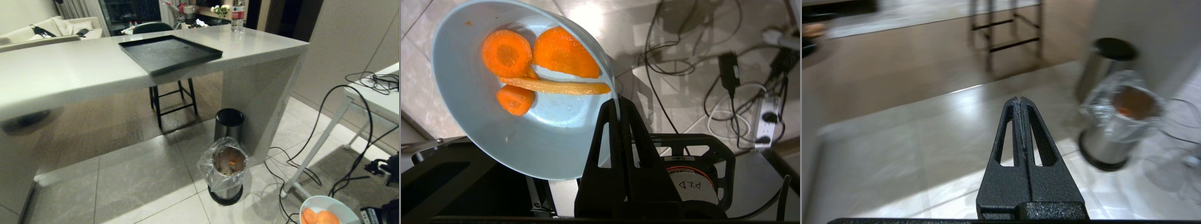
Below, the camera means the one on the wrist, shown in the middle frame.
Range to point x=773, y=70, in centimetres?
67.9 centimetres.
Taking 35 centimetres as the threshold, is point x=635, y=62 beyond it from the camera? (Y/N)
Y.
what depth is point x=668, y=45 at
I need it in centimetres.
70.0 centimetres.
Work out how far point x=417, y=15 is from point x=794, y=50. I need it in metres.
1.381 metres.
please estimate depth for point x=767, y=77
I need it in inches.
27.3 inches.
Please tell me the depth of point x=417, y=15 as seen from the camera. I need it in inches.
31.4 inches.
